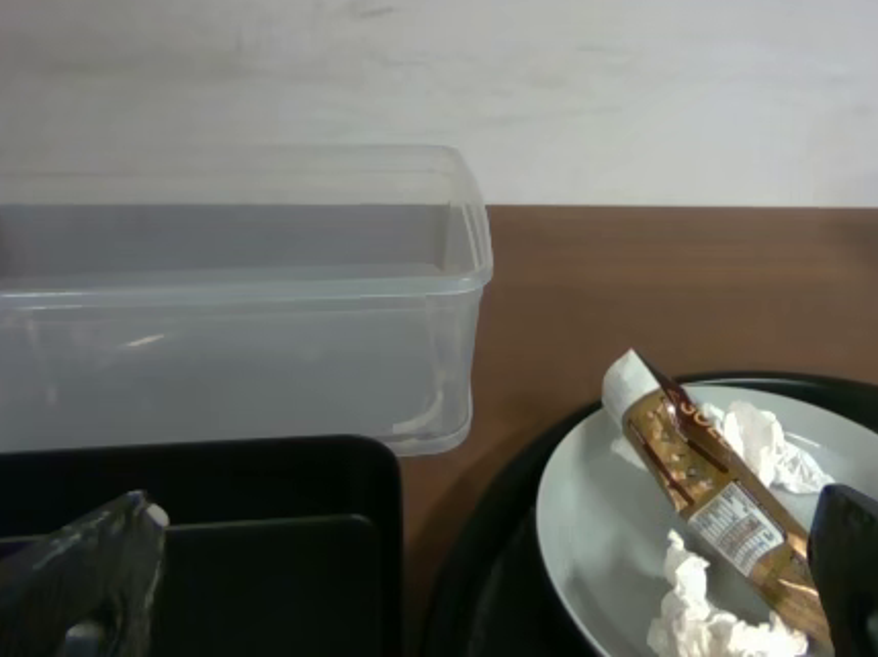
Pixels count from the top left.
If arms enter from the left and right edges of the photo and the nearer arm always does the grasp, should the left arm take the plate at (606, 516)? no
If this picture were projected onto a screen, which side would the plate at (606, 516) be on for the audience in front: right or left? right
